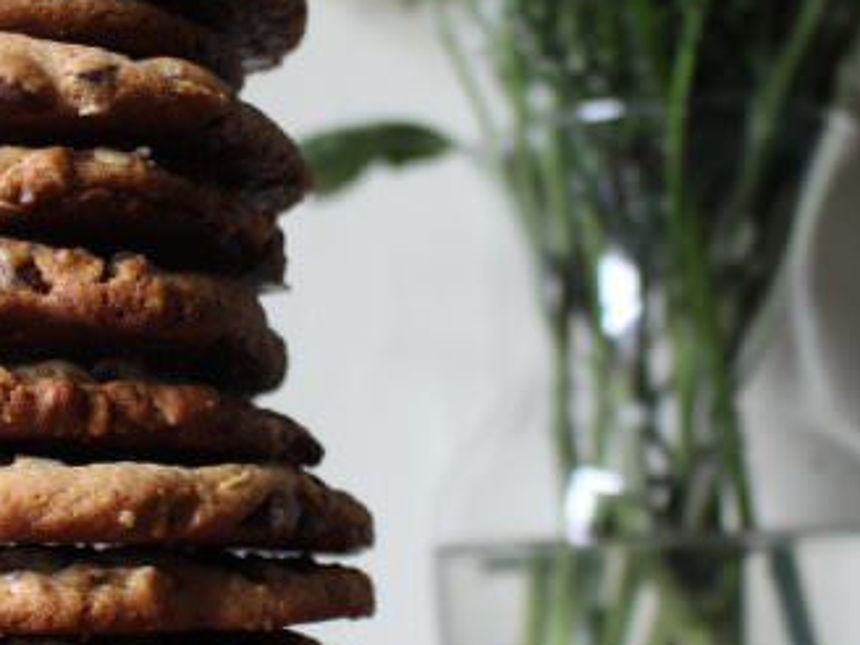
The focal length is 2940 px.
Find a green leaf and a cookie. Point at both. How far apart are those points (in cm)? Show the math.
Green leaf: pixel (368, 150), depth: about 55.7 cm
Cookie: pixel (22, 591), depth: about 38.3 cm
Difference across the image: about 8.8 cm
Depth difference = 55.7 - 38.3 = 17.4 cm
Straight-line distance = sqrt(difference across the image^2 + depth difference^2) = sqrt(8.8^2 + 17.4^2) = 19.5 cm
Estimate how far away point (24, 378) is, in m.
0.39
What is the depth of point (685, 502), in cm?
52.7
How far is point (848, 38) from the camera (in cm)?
54.2
